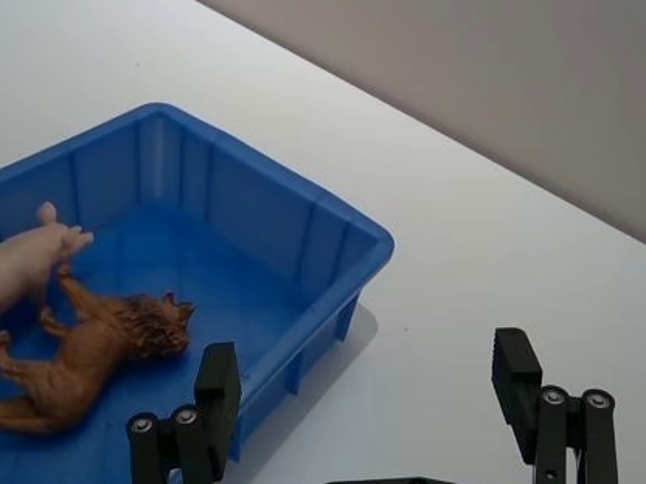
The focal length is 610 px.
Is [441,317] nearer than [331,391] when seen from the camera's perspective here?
No

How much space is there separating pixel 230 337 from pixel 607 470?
24.1 centimetres

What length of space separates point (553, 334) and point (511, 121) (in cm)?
20.3

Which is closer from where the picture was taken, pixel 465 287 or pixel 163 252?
pixel 163 252

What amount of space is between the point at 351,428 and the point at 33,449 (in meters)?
0.149

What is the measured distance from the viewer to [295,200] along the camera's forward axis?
0.344 m

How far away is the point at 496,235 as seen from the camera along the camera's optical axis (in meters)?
0.460

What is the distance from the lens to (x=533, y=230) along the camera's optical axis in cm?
47.2

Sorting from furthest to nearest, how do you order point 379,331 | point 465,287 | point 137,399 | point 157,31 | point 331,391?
1. point 157,31
2. point 465,287
3. point 379,331
4. point 331,391
5. point 137,399

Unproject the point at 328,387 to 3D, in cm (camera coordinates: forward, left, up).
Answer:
(33.6, -0.3, -7.8)

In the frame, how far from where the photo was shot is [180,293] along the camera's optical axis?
360mm

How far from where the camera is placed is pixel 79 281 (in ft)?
1.152

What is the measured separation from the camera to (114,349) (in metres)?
0.306

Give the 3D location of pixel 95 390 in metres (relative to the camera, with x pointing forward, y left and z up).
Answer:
(0.294, 0.106, -0.069)

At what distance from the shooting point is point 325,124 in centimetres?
52.9

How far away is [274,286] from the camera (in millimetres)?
376

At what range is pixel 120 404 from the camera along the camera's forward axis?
30.7cm

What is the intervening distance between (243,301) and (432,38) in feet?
0.993

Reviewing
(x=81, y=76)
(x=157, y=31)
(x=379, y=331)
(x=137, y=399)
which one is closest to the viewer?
(x=137, y=399)

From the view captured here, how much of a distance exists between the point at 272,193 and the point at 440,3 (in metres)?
0.264

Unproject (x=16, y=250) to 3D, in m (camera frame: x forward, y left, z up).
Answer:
(0.312, 0.153, -0.004)

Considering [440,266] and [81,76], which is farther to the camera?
[81,76]

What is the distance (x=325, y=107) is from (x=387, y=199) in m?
0.129
